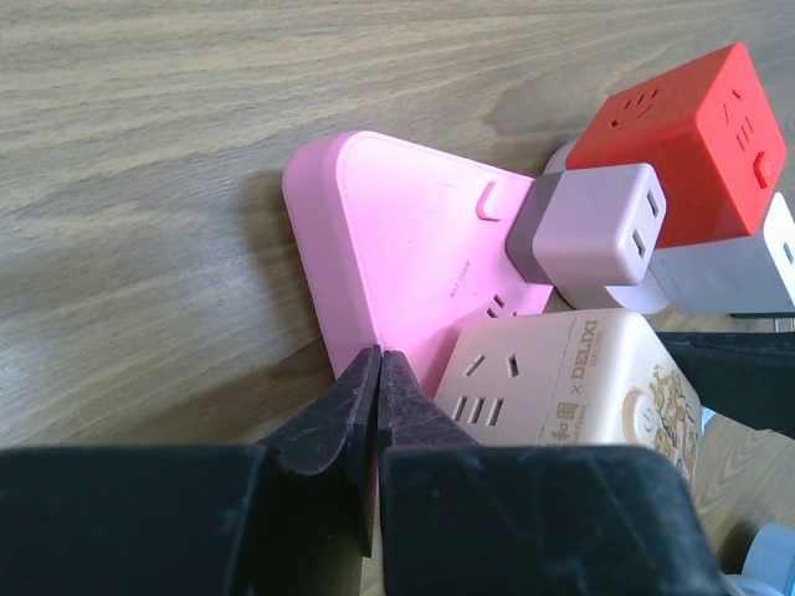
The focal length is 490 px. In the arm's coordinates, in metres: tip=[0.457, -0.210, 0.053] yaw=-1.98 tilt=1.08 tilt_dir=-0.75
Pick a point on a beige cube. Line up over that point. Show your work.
Beige cube: at (547, 386)
Going straight down, the gripper lands at: (327, 356)
Gap right in the picture: about 0.020 m
Gap up in the picture: about -0.006 m
Picture right, in the arm's axes = (cos(yaw), sin(yaw)) = (cos(-1.98), sin(-1.98)) = (-0.398, -0.917)
Picture up, in the arm's axes = (-sin(yaw), cos(yaw)) = (0.917, -0.398)
Move = gap right * picture right + gap up * picture up = 0.020 * (-0.398, -0.917) + (-0.006) * (0.917, -0.398) = (-0.013, -0.016) m
Target = tip + move = (0.457, -0.210) + (-0.013, -0.016) = (0.444, -0.226) m
Distance to move = sqrt((-0.013)^2 + (-0.016)^2) = 0.021 m
Already lined up (within 0.02 m)? 0.021 >= 0.02, so no
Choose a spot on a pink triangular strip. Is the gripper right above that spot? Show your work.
Pink triangular strip: at (398, 237)
Going straight down, the gripper lands at: (327, 356)
Gap right in the picture: about 0.003 m
Gap up in the picture: about 0.037 m
Picture right, in the arm's axes = (cos(yaw), sin(yaw)) = (cos(-1.98), sin(-1.98)) = (-0.398, -0.917)
Picture up, in the arm's axes = (-sin(yaw), cos(yaw)) = (0.917, -0.398)
Move = gap right * picture right + gap up * picture up = 0.003 * (-0.398, -0.917) + 0.037 * (0.917, -0.398) = (0.033, -0.017) m
Target = tip + move = (0.457, -0.210) + (0.033, -0.017) = (0.490, -0.227) m
Distance to move = sqrt(0.033^2 + (-0.017)^2) = 0.037 m
Lined up (within 0.02 m)? 0.037 >= 0.02, so no
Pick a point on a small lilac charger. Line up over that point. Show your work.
Small lilac charger: at (584, 237)
Going straight down, the gripper lands at: (327, 356)
Gap right in the picture: about 0.060 m
Gap up in the picture: about 0.039 m
Picture right, in the arm's axes = (cos(yaw), sin(yaw)) = (cos(-1.98), sin(-1.98)) = (-0.398, -0.917)
Picture up, in the arm's axes = (-sin(yaw), cos(yaw)) = (0.917, -0.398)
Move = gap right * picture right + gap up * picture up = 0.060 * (-0.398, -0.917) + 0.039 * (0.917, -0.398) = (0.012, -0.071) m
Target = tip + move = (0.457, -0.210) + (0.012, -0.071) = (0.469, -0.281) m
Distance to move = sqrt(0.012^2 + (-0.071)^2) = 0.072 m
Already lined up (within 0.02 m)? 0.072 >= 0.02, so no
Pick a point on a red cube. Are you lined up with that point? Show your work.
Red cube: at (677, 138)
Going straight down, the gripper lands at: (327, 356)
Gap right in the picture: about 0.102 m
Gap up in the picture: about 0.080 m
Picture right, in the arm's axes = (cos(yaw), sin(yaw)) = (cos(-1.98), sin(-1.98)) = (-0.398, -0.917)
Picture up, in the arm's axes = (-sin(yaw), cos(yaw)) = (0.917, -0.398)
Move = gap right * picture right + gap up * picture up = 0.102 * (-0.398, -0.917) + 0.080 * (0.917, -0.398) = (0.033, -0.125) m
Target = tip + move = (0.457, -0.210) + (0.033, -0.125) = (0.490, -0.335) m
Distance to move = sqrt(0.033^2 + (-0.125)^2) = 0.129 m
Lined up (within 0.02 m)? 0.129 >= 0.02, so no
